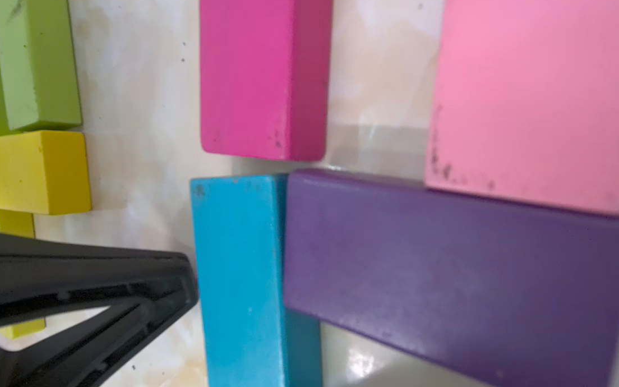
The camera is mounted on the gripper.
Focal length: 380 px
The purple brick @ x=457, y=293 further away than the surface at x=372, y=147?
no
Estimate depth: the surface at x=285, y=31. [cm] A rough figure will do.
8 cm
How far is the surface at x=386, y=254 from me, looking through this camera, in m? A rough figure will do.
0.07 m
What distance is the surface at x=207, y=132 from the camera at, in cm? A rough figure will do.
10 cm
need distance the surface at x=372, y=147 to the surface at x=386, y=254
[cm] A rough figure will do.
3 cm
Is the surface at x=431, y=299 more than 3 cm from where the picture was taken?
yes
